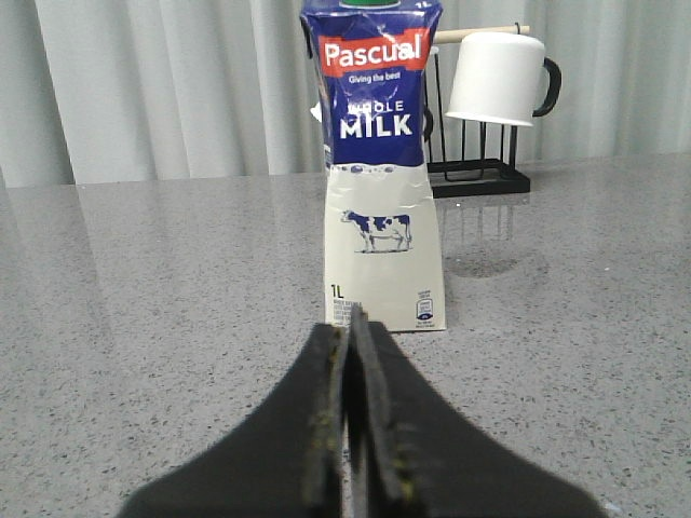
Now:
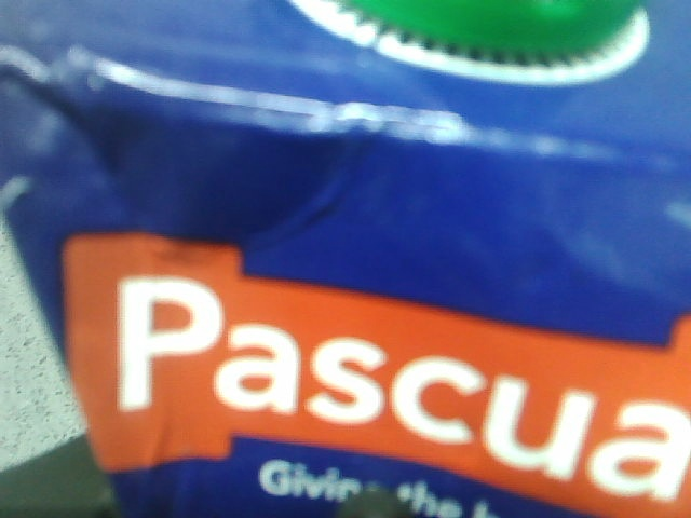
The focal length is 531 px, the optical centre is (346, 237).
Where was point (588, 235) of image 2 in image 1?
[378, 26]
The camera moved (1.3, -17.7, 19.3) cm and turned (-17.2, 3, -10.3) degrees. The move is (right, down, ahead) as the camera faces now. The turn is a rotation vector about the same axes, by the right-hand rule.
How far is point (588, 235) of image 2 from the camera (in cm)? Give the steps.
Same point in image 1: (378, 26)
Lens distortion: small
Corrected for the turn = (378, 26) rotated by (17.2, -3, 10.3) degrees = (414, -179)
Disparity in y = -179 − 235 = -414 px
Pixels from centre = -179 − 237 = -416 px
Depth = (focal length × move down − pixels from centre × move ahead) ÷ disparity = (531 × (-17.7) − (-416) × 19.3) ÷ (-414) = (-9398.7 − (-8028.8)) ÷ (-414) = -1369.9 ÷ (-414) = 3.3 cm
